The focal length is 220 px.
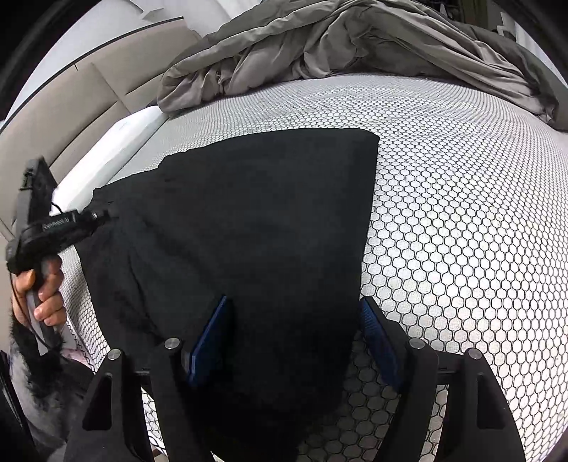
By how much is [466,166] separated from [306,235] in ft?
0.630

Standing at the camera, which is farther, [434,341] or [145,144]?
[145,144]

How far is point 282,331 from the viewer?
14.1cm

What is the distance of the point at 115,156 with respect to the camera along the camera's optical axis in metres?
0.535

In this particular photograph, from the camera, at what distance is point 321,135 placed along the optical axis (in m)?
0.248

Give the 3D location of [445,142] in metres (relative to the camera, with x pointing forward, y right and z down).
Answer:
(0.194, 0.187, -0.120)

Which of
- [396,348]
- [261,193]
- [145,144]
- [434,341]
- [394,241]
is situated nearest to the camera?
[396,348]

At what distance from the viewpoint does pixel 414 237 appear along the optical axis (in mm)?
152

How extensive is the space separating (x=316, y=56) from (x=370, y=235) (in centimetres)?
55.3

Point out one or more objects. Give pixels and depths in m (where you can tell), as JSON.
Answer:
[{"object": "crumpled grey duvet", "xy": [319, 46]}, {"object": "white honeycomb-patterned mattress", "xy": [461, 213], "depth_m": 0.146}]

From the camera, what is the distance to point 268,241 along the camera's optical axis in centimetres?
18.1

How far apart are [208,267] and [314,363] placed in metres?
0.117

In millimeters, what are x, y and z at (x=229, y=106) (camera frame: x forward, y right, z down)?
(475, -160, -353)

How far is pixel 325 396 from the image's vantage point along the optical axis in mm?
117

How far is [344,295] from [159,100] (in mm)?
814

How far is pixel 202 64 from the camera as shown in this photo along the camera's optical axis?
421 mm

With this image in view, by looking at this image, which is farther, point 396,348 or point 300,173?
point 300,173

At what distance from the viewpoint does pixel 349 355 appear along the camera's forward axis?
0.130 m
